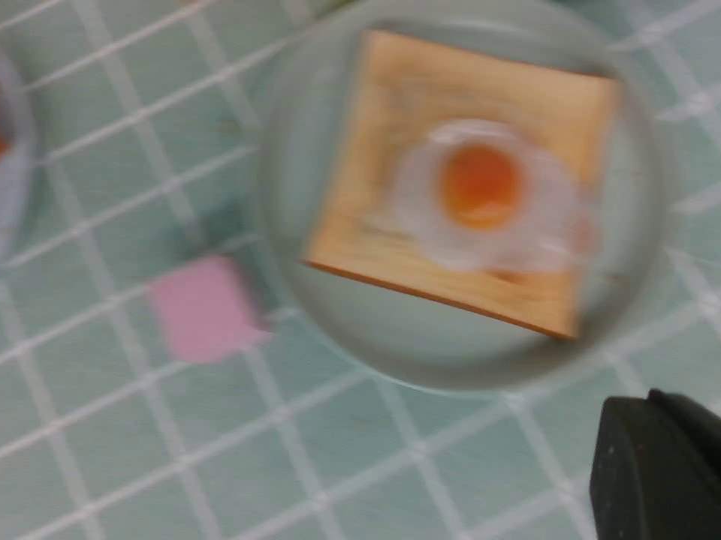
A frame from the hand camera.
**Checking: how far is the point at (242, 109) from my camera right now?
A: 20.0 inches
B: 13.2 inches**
B

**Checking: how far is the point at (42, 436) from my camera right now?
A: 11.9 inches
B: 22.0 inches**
A

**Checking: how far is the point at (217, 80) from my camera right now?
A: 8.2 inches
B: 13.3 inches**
B

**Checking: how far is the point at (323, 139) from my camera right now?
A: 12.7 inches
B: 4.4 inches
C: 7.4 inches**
A

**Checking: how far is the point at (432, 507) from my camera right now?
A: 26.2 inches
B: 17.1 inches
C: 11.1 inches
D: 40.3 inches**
C

